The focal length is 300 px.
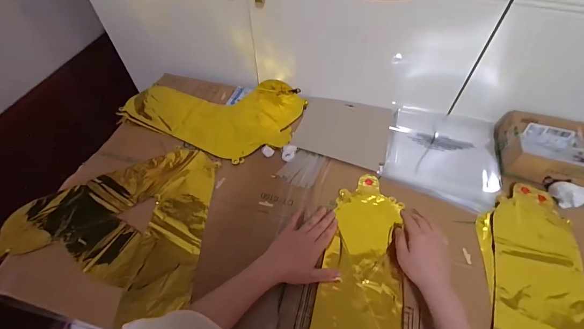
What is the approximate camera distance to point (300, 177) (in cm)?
61.8

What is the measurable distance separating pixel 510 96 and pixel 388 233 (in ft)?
1.348

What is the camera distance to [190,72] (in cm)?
110.5

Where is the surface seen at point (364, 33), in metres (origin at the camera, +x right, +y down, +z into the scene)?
(0.151, -0.273, 0.634)

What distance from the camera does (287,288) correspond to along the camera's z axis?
496mm

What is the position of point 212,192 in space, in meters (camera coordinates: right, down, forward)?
(-0.156, 0.055, 0.599)

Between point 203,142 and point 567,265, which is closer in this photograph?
point 567,265

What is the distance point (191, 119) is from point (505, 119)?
0.702 metres

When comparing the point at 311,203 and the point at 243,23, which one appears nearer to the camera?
the point at 311,203

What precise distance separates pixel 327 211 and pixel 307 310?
0.560 ft

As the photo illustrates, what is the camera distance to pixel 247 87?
31.10 inches

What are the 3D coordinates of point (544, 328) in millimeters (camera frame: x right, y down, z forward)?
(379, 247, 457)

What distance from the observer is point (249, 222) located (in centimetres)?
55.8

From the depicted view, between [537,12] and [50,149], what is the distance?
122.3 centimetres

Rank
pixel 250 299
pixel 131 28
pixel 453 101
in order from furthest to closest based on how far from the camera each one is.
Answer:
pixel 131 28, pixel 453 101, pixel 250 299

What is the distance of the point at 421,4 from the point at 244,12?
349 mm

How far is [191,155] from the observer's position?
653 millimetres

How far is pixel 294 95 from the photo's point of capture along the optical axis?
762 mm

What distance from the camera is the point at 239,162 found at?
0.638 metres

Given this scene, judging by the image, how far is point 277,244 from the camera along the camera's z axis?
512 mm

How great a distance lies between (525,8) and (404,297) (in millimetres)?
518

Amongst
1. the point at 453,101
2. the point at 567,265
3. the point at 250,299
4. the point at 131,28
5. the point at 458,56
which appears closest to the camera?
the point at 250,299

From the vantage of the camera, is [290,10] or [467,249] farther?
[290,10]
